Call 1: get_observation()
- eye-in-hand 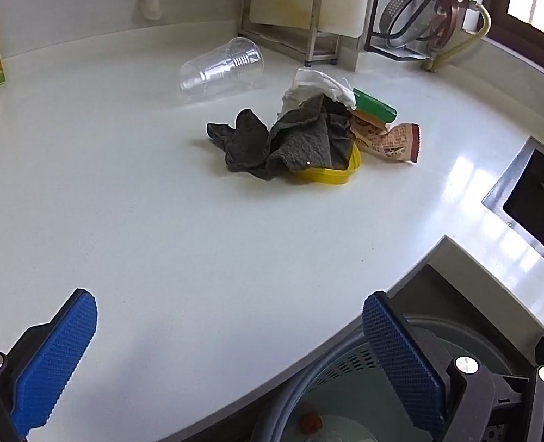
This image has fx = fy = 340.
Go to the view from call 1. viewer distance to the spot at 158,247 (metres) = 0.212
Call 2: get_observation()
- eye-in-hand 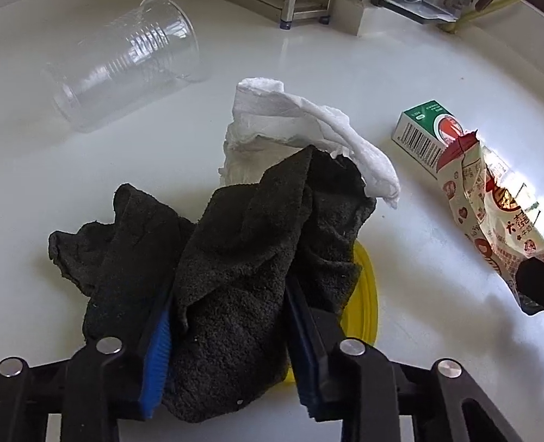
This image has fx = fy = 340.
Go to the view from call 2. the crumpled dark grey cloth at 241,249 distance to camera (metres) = 0.108
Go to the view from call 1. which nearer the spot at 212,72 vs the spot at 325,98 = spot at 325,98
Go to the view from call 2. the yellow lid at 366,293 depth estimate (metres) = 0.133
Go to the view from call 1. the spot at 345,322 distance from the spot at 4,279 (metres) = 0.221
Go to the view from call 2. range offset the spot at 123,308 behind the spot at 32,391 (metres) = 0.049
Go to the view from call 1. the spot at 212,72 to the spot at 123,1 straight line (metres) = 0.307
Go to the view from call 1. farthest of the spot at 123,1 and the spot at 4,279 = spot at 123,1
